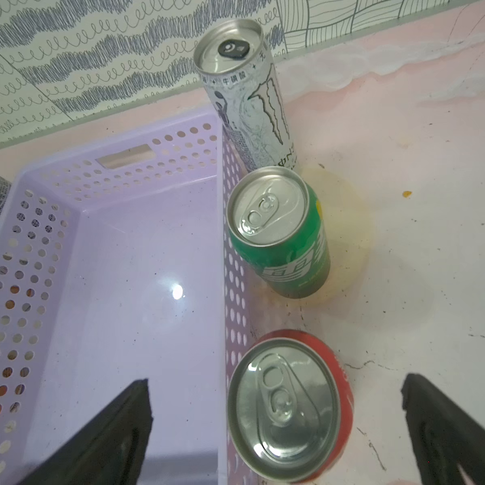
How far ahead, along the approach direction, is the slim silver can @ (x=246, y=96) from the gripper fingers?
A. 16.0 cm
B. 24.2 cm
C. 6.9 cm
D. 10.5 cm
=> A. 16.0 cm
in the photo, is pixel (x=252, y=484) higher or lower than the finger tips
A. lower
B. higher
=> A. lower
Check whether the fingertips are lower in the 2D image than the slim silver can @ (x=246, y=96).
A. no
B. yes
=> B. yes
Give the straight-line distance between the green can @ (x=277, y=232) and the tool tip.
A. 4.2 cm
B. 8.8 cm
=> B. 8.8 cm
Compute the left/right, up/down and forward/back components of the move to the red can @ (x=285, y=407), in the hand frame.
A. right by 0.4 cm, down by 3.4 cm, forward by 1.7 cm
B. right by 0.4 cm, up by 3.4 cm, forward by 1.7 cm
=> A. right by 0.4 cm, down by 3.4 cm, forward by 1.7 cm
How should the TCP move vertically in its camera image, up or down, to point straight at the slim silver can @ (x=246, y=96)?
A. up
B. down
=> A. up
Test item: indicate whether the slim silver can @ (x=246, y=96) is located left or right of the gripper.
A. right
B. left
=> B. left
